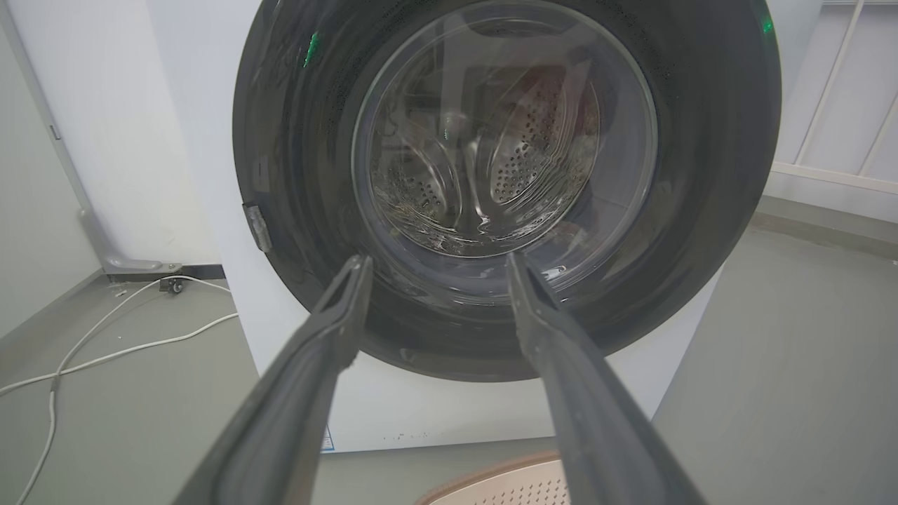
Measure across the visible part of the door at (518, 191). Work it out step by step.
Physical size ≈ 49.2 cm
Edge pixels: (240, 191), (762, 191)
Size in the image = 762 - 240 = 522 px
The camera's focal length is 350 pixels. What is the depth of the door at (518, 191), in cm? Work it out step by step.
Depth = focal length * physical size / size in the image = 350 * 49.2 / 522 = 33.0 cm
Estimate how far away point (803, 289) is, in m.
0.987
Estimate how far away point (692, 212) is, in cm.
34.3
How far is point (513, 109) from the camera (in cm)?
37.4
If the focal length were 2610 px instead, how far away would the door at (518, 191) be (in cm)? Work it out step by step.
Depth = focal length * physical size / size in the image = 2610 * 49.2 / 522 = 246.0 cm
